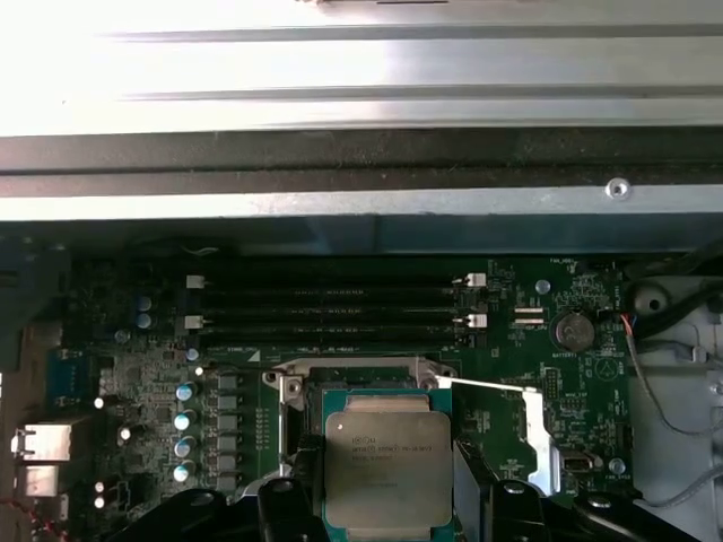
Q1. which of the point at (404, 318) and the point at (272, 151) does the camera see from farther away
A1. the point at (404, 318)

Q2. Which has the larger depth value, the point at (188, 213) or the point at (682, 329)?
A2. the point at (682, 329)

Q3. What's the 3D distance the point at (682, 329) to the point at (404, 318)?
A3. 163 mm

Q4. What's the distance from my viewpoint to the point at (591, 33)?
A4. 272 mm

